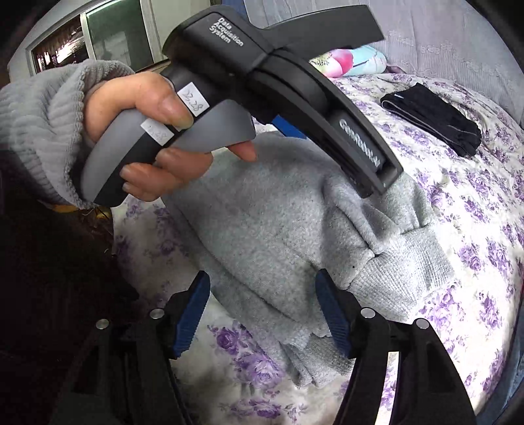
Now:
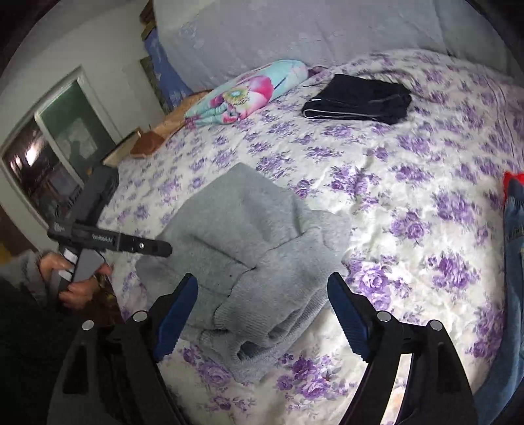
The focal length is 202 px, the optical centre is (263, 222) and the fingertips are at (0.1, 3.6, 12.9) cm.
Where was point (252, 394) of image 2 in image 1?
[304, 399]
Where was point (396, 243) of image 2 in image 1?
[461, 268]
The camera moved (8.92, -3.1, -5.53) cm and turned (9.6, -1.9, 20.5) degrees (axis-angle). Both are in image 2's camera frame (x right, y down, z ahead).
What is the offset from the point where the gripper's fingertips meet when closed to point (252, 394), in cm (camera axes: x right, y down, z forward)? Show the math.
Match in image 1: (304, 399)
Lens distortion: too large to triangulate
Depth ≈ 12.8 cm
Right of the camera ≈ -1.0 cm
Down from the camera ≈ 15.0 cm
Offset = (right, down, depth) - fingertips = (-1.0, 15.0, 12.8) - (0.1, 3.6, 12.9) = (-1.1, 11.4, -0.1) cm
Is that point where the fingertips would close? no
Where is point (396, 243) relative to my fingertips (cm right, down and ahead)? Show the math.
Match in image 1: (461, 268)
Lens distortion: too large to triangulate
Depth ≈ 17.8 cm
Right of the camera ≈ 13.9 cm
Down from the camera ≈ 2.2 cm
Offset = (right, down, depth) - fingertips = (13.9, 2.2, 17.8) - (0.1, 3.6, 12.9) = (13.8, -1.4, 4.9) cm
Is that point where the fingertips would close? no
